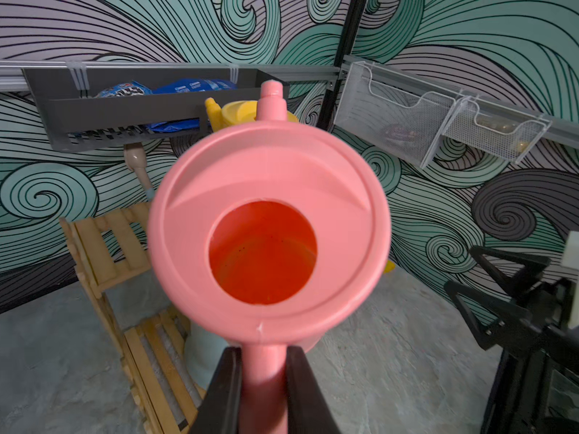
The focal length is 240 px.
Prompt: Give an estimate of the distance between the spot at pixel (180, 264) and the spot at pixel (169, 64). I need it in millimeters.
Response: 484

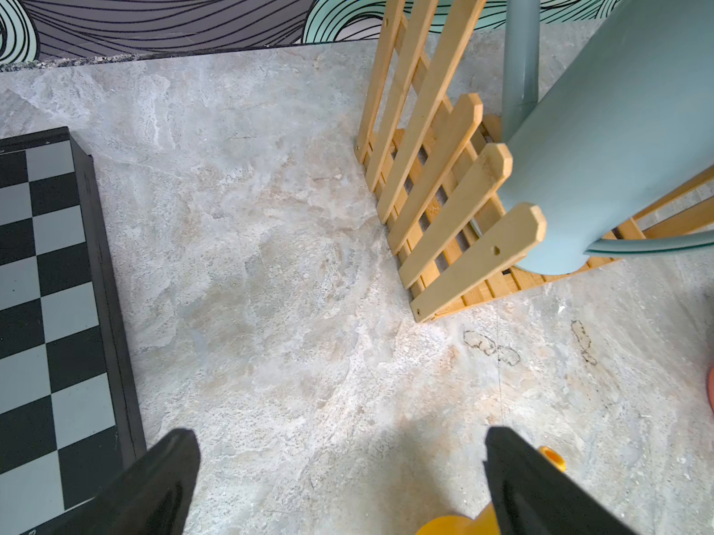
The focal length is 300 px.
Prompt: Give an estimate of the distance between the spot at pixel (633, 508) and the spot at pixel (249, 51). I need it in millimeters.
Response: 621

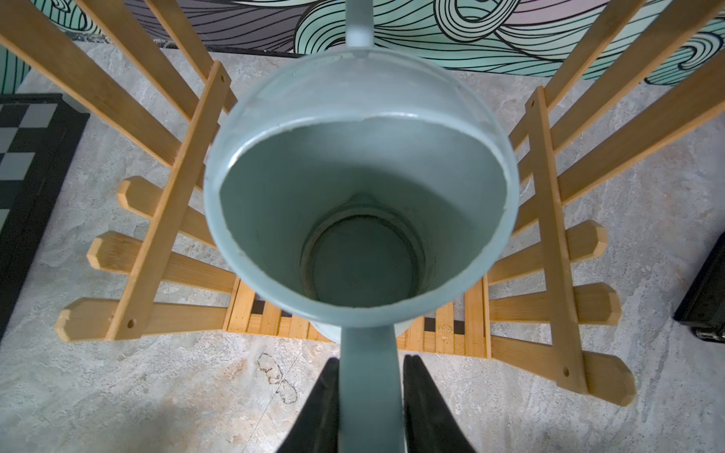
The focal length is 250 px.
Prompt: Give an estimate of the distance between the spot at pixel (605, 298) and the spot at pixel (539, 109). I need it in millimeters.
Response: 143

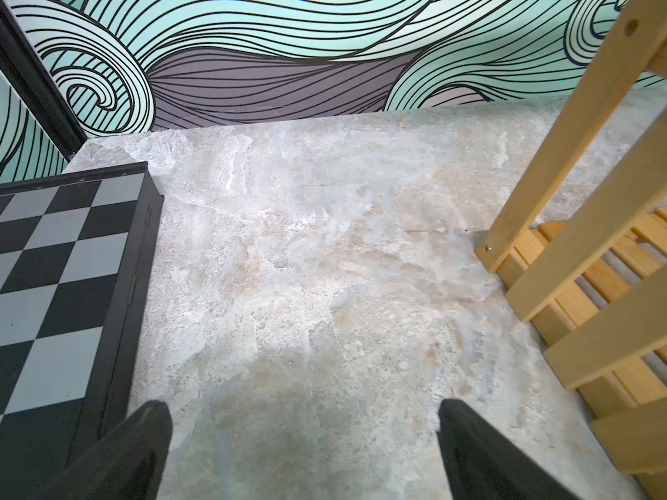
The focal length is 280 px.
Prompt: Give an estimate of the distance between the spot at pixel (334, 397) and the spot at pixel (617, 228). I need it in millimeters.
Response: 154

